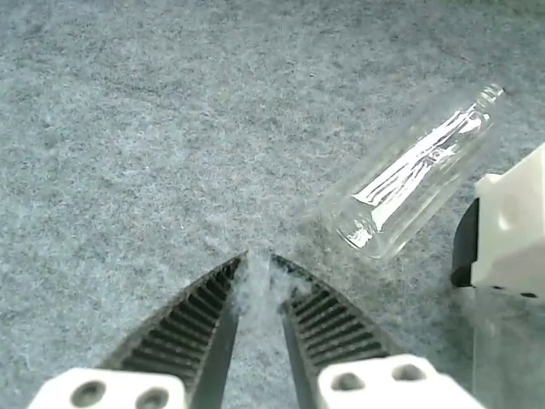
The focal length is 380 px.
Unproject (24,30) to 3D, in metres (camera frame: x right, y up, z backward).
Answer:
(-0.157, 0.110, -0.242)

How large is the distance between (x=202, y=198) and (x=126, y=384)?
0.437ft

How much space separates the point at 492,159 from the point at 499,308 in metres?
0.081

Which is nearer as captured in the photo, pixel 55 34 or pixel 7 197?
pixel 7 197

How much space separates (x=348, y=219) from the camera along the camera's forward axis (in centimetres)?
19.7

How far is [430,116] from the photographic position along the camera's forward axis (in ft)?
0.735

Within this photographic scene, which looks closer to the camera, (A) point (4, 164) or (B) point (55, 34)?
(A) point (4, 164)

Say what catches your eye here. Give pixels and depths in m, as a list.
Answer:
- grey worktop [128,128]: 0.216 m

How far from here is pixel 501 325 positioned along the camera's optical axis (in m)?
0.179

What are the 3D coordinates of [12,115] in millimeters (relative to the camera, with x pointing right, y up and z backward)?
(-147, 50, -217)

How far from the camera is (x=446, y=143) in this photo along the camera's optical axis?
21.7 centimetres

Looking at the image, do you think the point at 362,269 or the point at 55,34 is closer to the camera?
the point at 362,269

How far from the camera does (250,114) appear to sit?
22.1cm

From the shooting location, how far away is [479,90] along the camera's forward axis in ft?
0.763

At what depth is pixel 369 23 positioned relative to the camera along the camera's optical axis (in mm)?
252

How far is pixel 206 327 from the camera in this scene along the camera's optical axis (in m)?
0.098

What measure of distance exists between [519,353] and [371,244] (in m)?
0.080

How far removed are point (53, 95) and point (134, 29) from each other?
0.066 meters
